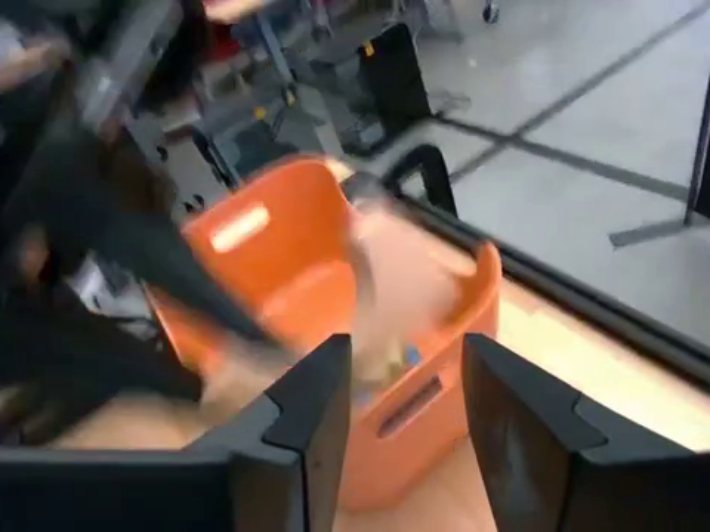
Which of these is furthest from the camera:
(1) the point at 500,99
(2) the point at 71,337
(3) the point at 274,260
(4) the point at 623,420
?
(1) the point at 500,99

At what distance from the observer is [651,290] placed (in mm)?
1281

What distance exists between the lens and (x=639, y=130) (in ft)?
5.990

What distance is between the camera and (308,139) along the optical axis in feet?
8.416

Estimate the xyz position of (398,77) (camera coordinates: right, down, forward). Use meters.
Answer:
(0.223, -0.959, 2.421)

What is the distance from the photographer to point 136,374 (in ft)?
0.401

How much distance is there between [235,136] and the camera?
2.165m

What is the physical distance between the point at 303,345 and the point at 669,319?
114.3cm

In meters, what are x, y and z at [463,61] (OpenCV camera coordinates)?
(0.681, -1.281, 2.968)

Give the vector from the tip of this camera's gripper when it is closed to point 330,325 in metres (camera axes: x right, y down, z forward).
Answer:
(-0.035, 0.037, 0.339)

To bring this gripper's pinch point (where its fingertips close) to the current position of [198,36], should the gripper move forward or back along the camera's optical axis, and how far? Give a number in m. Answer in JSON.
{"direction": "forward", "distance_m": 0.052}

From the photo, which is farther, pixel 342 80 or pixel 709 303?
pixel 342 80

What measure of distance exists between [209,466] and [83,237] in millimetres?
107

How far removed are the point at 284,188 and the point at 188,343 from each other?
18.9cm

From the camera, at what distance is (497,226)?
1.705m

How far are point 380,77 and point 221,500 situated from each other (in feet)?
8.300

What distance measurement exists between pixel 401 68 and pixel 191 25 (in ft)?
8.041

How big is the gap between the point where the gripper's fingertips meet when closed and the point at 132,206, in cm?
8.3

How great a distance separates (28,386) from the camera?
0.386 ft

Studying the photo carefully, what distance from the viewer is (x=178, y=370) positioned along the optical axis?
0.126 metres

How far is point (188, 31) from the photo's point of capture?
0.512ft

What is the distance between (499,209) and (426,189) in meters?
1.281

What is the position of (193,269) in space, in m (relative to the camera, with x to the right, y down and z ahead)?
(-0.042, 0.001, 0.125)

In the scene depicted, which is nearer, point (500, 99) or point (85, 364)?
point (85, 364)

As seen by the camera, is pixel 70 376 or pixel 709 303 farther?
pixel 709 303

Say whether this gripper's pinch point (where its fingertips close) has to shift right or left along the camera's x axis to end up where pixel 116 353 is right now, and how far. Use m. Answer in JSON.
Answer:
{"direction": "left", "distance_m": 0.073}

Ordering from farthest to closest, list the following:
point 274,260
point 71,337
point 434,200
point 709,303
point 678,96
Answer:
1. point 678,96
2. point 709,303
3. point 434,200
4. point 274,260
5. point 71,337
